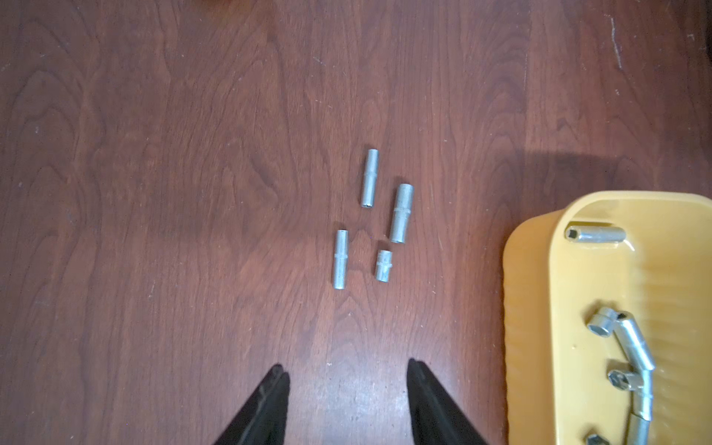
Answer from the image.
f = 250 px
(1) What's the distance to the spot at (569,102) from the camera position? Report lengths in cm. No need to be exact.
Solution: Approx. 26 cm.
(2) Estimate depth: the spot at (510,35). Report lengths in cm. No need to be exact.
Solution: Approx. 25 cm.
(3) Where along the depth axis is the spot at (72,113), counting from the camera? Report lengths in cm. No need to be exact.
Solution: Approx. 20 cm.
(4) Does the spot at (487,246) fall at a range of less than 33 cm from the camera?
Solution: Yes.
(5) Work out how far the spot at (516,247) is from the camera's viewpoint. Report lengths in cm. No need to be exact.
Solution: Approx. 21 cm.
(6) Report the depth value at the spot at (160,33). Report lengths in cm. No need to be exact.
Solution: Approx. 22 cm.
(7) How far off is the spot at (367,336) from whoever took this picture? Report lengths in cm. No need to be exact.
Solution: Approx. 22 cm.
